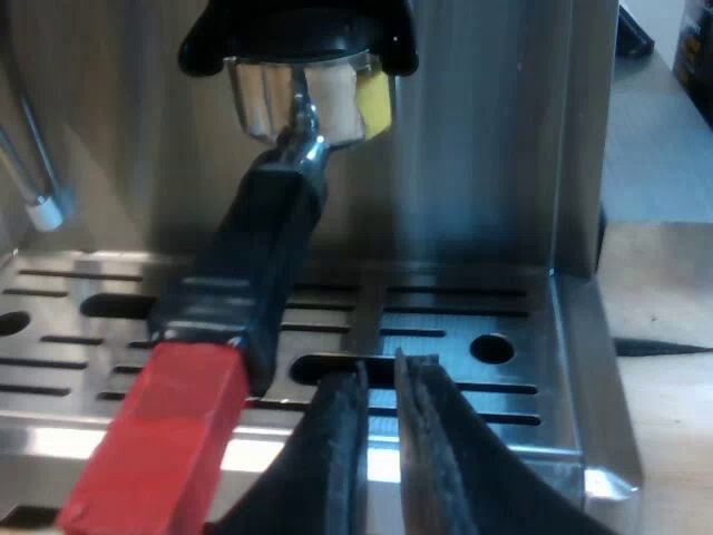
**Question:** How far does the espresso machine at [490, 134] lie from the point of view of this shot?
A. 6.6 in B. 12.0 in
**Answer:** B. 12.0 in

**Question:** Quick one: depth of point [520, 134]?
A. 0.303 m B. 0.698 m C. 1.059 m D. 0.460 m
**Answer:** A. 0.303 m

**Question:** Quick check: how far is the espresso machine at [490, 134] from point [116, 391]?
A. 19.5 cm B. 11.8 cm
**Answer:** A. 19.5 cm

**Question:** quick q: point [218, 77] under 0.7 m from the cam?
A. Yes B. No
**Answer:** A. Yes

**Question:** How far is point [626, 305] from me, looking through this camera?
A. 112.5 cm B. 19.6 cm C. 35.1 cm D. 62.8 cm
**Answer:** C. 35.1 cm

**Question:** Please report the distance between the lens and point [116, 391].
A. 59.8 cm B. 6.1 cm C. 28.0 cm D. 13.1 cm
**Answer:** C. 28.0 cm

